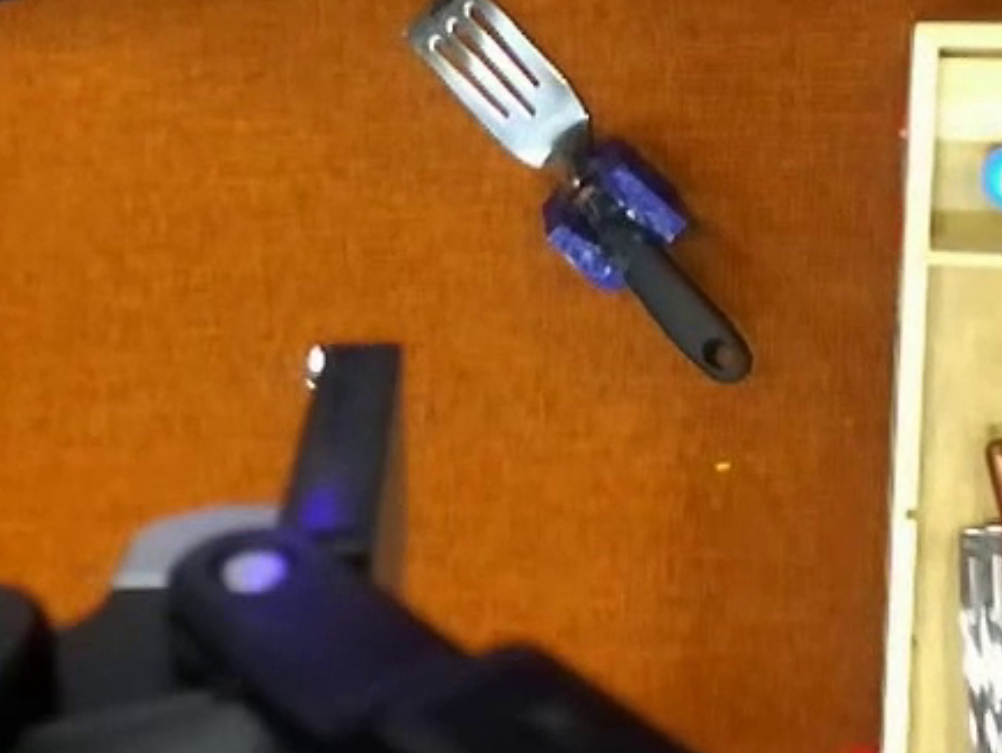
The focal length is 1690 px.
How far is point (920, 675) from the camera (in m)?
0.689
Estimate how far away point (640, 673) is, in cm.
83.1
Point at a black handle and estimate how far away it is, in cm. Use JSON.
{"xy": [684, 315], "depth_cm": 73.8}
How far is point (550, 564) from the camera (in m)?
0.828
